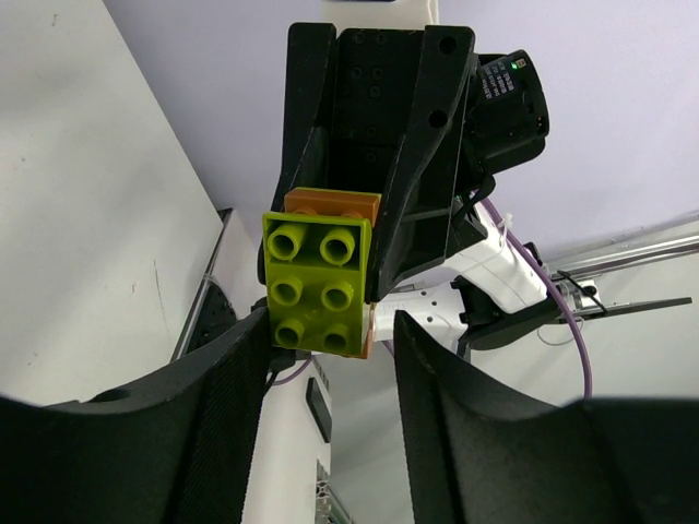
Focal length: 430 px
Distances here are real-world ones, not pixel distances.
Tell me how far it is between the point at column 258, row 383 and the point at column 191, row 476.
The Euclidean distance from the point at column 258, row 383 to the point at column 191, row 476 measures 5.2 centimeters.
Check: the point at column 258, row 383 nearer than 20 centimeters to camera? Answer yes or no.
yes
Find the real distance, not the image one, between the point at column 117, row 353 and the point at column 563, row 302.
A straight line from the point at column 117, row 353 to the point at column 563, row 302 would be 46.4 centimeters long.
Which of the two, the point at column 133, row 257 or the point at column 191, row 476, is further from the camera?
Of the point at column 133, row 257 and the point at column 191, row 476, the more distant from the viewpoint is the point at column 133, row 257.
